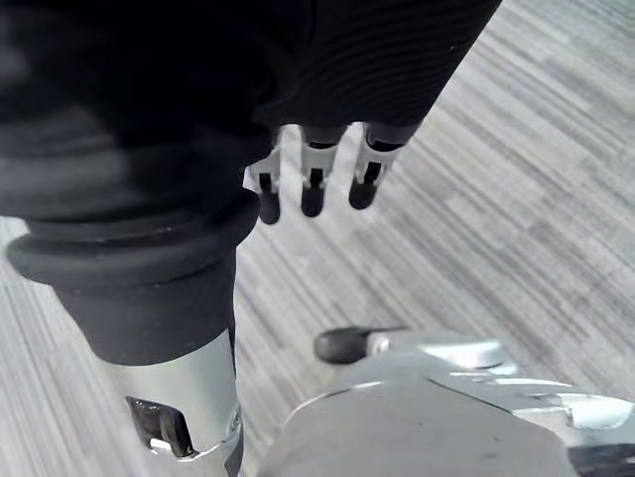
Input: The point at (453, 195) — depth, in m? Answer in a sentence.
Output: The distance from the camera to the point at (453, 195) is 0.547m.
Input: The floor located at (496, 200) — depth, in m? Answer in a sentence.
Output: The floor located at (496, 200) lies at roughly 0.529m from the camera.
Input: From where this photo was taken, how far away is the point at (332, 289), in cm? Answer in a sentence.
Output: The point at (332, 289) is at a depth of 55.0cm.
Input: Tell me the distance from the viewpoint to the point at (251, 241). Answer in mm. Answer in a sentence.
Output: The estimated depth of the point at (251, 241) from the camera is 616mm.
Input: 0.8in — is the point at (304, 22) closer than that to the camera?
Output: Nope.
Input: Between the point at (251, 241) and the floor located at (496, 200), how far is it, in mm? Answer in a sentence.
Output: Measured in 3D, the distance from the floor located at (496, 200) to the point at (251, 241) is 465mm.
